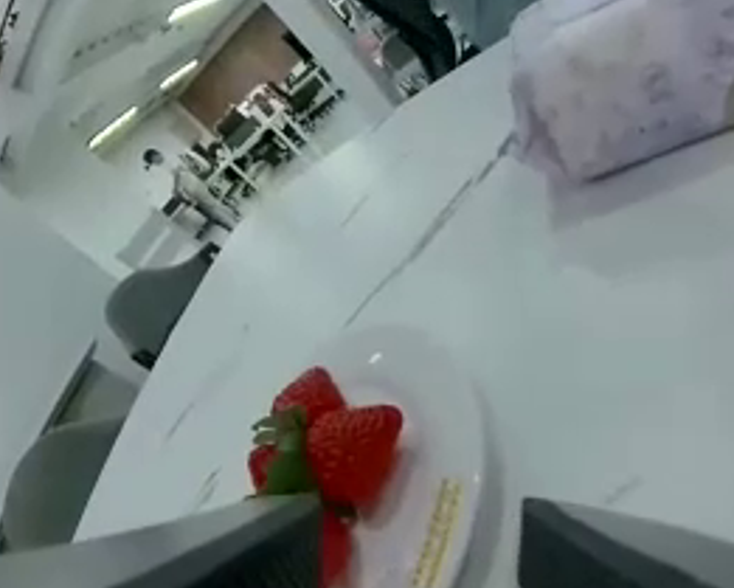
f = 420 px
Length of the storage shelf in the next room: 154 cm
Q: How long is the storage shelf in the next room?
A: 154 cm
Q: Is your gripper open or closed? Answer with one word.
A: Open
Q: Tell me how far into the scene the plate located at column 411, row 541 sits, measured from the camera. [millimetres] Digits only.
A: 130
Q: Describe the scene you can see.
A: You are looking across a white, marble-patterned table with a plate of red strawberries near your gripper and a pale wrapped package further back. Grey chairs stand beside the table. In the background is a bright office-like room with desks, chairs and a person in light clothing.
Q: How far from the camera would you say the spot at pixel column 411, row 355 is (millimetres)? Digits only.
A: 186
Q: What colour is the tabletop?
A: The tabletop is white with grey veins.
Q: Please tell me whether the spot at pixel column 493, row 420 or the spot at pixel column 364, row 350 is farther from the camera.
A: spot at pixel column 364, row 350
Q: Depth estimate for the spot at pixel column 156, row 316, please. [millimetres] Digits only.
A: 1610
